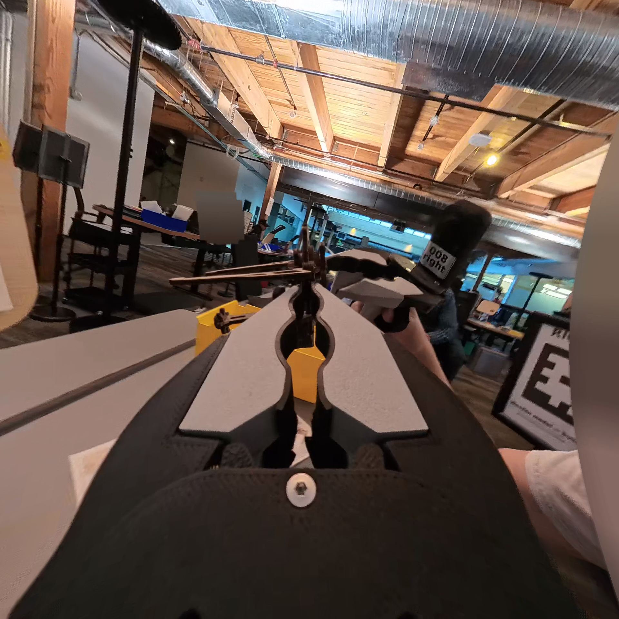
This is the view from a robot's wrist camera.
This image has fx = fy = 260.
Measured from the camera, the surface at [564, 517] is 0.27 meters away.
Measured from the camera, the surface at [470, 420] is 0.07 meters away.
Measured from the camera, the surface at [173, 287] is 3.41 meters away.
Measured from the camera, the surface at [323, 303] is 0.11 meters away.
Measured from the camera, the surface at [57, 396] is 0.35 meters away.
Measured from the camera, the surface at [385, 422] is 0.07 meters away.
The estimated depth of the surface at [117, 141] from the camera is 4.42 meters.
